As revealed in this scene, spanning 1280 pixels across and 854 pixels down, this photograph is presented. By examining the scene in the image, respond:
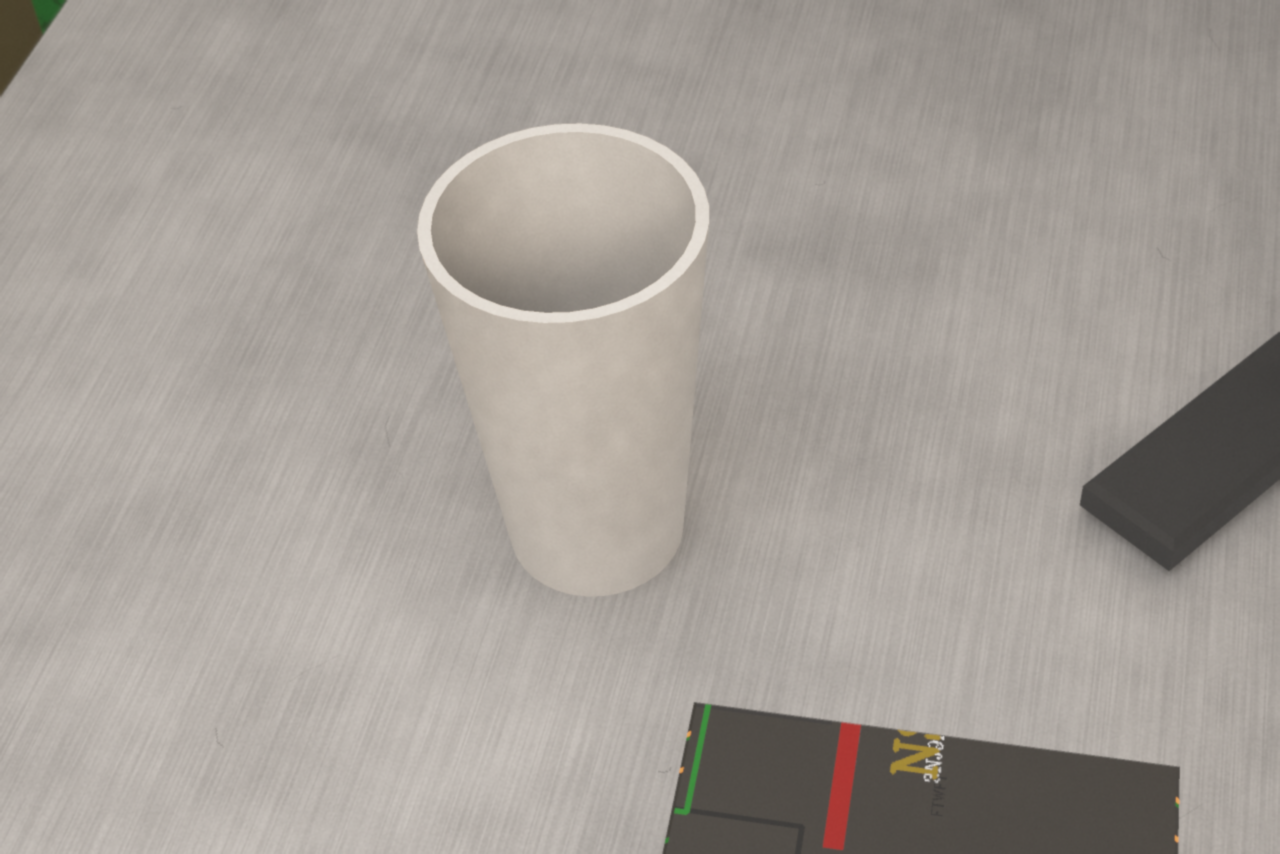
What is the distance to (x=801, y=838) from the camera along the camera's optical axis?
1.311ft

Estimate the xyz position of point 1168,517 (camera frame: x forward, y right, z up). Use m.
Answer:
(0.512, 0.135, -0.023)

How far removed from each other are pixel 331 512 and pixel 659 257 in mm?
124

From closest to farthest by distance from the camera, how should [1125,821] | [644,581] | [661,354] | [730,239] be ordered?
[1125,821], [661,354], [644,581], [730,239]

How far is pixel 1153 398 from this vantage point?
55.5cm

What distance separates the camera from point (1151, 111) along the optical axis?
2.085 feet

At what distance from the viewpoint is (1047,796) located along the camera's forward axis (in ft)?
1.322

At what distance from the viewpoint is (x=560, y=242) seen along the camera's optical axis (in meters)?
0.494

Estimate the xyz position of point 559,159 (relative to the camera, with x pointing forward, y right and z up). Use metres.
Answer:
(0.477, -0.019, 0.064)

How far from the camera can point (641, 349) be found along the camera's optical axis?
0.446 meters

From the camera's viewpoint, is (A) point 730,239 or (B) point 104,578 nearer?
(B) point 104,578

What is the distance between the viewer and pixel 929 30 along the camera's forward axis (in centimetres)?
66.9

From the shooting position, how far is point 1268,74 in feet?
2.115

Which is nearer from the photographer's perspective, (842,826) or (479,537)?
(842,826)

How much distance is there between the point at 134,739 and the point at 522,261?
0.153 metres

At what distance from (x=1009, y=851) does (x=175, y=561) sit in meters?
0.246

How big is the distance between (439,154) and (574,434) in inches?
8.03
